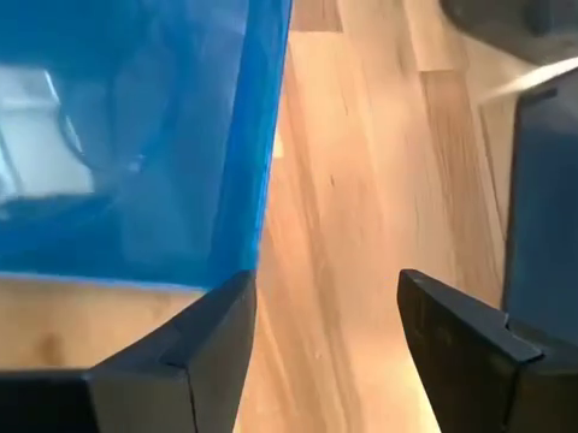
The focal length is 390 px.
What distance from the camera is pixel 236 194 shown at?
0.444 feet

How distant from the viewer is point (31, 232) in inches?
4.20

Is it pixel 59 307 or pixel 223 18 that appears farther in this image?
pixel 223 18

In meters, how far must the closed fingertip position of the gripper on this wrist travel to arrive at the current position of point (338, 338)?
0.061

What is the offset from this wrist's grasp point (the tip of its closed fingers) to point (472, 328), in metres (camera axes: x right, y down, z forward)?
(0.021, 0.001, -0.040)

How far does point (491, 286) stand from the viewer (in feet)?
0.709

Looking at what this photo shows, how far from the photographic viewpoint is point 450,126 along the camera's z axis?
206 millimetres

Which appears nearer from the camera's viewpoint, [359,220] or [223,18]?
[223,18]

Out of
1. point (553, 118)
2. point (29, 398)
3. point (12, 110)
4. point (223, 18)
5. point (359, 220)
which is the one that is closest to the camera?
point (29, 398)

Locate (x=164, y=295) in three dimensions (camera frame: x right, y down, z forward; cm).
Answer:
(-3.8, 2.4, 12.1)

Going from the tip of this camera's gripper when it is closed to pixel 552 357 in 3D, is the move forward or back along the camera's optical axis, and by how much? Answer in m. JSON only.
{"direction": "back", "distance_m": 0.051}

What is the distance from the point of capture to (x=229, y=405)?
0.080 metres

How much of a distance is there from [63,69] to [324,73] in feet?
0.317

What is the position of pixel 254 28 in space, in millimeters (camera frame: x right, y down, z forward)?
(-12, -69, 142)

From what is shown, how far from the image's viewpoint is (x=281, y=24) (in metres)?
0.148

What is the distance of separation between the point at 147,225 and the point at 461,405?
96mm

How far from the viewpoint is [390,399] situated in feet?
0.569

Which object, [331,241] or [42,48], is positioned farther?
[331,241]

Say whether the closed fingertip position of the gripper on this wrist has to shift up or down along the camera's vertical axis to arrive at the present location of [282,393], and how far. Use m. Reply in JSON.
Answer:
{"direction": "down", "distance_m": 0.048}

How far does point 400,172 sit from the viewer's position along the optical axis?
0.184m

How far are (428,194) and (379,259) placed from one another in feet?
0.150

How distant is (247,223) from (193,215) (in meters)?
0.019

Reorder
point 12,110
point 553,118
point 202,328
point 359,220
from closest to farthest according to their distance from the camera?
point 202,328
point 12,110
point 359,220
point 553,118

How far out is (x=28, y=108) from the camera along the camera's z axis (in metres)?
0.109

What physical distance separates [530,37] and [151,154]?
0.226 m

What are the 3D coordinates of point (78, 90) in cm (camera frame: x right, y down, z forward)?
(-6.2, -3.7, 11.5)
